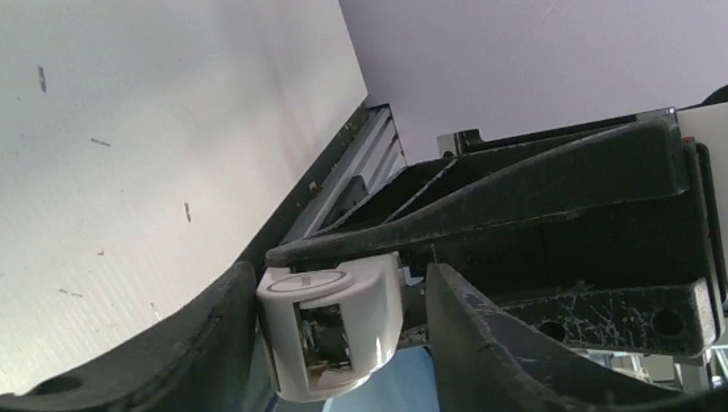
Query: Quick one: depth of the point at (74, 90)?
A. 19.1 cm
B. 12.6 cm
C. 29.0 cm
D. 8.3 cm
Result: C. 29.0 cm
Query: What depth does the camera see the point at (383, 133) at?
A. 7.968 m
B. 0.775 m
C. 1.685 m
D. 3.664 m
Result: B. 0.775 m
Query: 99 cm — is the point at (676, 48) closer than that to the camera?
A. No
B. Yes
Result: B. Yes
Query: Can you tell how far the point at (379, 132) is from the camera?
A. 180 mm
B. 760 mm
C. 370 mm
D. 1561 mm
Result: B. 760 mm
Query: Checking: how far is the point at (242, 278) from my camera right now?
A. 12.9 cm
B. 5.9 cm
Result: A. 12.9 cm
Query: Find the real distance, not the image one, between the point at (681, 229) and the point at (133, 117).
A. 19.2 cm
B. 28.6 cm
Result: B. 28.6 cm
